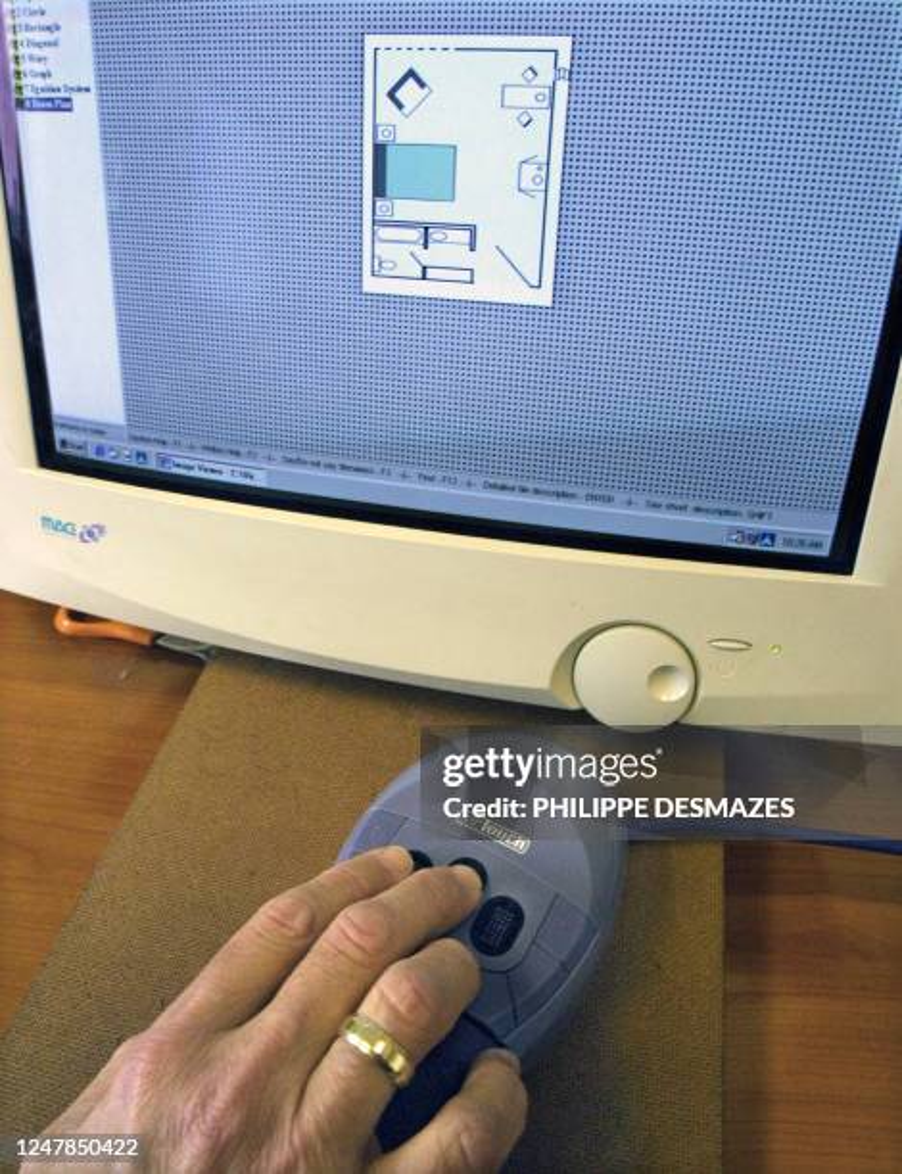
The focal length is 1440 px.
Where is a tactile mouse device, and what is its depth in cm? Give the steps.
Pixel: (505, 933)
Edges: (398, 1144), (536, 791)
Span in pixels = √((536 - 398)² + (1144 - 791)²) = 379 px
Real span ≈ 11.0 cm
Distance = focal length · real span / span in pixels = 1440 · 11.0 / 379 = 41.8 cm
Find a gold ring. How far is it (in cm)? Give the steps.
Pixel: (379, 1048)
Edges: (346, 1019), (411, 1079)
Span in pixels = √((411 - 346)² + (1079 - 1019)²) = 88 px
Real span ≈ 2.3 cm
Distance = focal length · real span / span in pixels = 1440 · 2.3 / 88 = 37.6 cm
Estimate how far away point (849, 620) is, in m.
0.434
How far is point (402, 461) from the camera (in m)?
0.443
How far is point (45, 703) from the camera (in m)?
0.542
